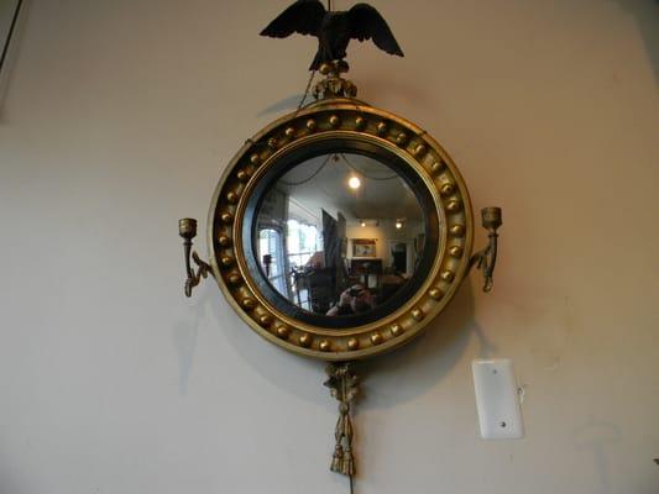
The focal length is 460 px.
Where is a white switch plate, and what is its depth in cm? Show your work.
Position in the image: (497, 399)
Edge pixels: (490, 360), (505, 439)
Size in the image = √((505 - 490)² + (439 - 360)²) = 80 px
Physical size ≈ 11.3 cm
Depth = focal length · physical size / size in the image = 460 · 11.3 / 80 = 65.0 cm
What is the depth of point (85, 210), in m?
0.820
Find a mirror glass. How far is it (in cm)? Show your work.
Position in the image: (339, 235)
Edge pixels: (255, 255), (423, 214)
Size in the image = √((423 - 255)² + (255 - 214)²) = 173 px
Physical size ≈ 26.7 cm
Depth = focal length · physical size / size in the image = 460 · 26.7 / 173 = 71.0 cm
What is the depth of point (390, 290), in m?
0.676
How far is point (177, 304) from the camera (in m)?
0.761
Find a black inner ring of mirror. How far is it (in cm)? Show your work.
Position in the image: (329, 150)
Edge pixels: (242, 238), (438, 221)
Size in the image = √((438 - 242)² + (238 - 221)²) = 197 px
Physical size ≈ 30.3 cm
Depth = focal length · physical size / size in the image = 460 · 30.3 / 197 = 70.8 cm
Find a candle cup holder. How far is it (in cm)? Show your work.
Position in the image: (491, 248)
Edge pixels: (484, 290), (492, 208)
Size in the image = √((492 - 484)² + (290 - 208)²) = 82 px
Physical size ≈ 11.1 cm
Depth = focal length · physical size / size in the image = 460 · 11.1 / 82 = 62.3 cm
